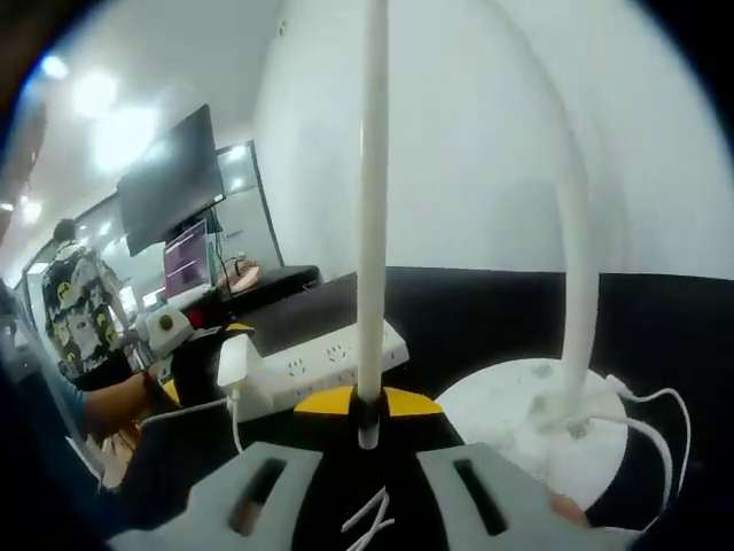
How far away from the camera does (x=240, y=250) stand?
253.4 centimetres

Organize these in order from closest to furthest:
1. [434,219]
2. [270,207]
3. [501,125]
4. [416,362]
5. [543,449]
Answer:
[543,449] → [416,362] → [501,125] → [434,219] → [270,207]

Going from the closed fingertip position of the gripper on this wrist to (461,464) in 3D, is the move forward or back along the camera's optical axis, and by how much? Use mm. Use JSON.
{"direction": "back", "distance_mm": 77}

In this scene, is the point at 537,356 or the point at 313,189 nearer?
the point at 537,356

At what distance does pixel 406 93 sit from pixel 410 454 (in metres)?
0.65

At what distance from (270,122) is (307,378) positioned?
78.53 inches

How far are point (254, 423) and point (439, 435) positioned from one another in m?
0.20

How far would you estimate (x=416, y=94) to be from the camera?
0.44 m

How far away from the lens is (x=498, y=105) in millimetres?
303

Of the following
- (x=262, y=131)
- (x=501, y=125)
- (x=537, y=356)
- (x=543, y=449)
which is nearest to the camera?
(x=543, y=449)

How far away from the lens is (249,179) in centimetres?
247.9

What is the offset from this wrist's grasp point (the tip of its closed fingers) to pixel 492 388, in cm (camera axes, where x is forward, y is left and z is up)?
(1.9, -7.8, -2.6)

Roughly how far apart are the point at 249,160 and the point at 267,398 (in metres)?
3.05

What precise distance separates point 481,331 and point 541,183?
10.81 inches

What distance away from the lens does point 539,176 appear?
0.30 meters

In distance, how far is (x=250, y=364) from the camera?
0.18m

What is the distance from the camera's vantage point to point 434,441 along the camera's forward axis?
0.06m

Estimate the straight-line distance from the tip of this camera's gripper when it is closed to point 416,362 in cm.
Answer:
11.8

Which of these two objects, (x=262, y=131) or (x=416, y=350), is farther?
(x=262, y=131)

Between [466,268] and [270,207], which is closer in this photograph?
[466,268]

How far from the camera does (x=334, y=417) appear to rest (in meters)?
0.07

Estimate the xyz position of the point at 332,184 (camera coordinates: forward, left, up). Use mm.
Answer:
(977, 160, 398)

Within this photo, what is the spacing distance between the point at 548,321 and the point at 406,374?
16.8cm

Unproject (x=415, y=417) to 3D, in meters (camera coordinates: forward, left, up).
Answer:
(0.078, -0.017, -0.052)

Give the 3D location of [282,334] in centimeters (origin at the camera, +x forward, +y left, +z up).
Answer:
(42.0, 16.0, -10.6)

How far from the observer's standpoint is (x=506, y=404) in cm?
12.6

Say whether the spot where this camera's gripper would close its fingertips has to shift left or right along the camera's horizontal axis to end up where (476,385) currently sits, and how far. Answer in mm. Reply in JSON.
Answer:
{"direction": "right", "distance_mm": 70}
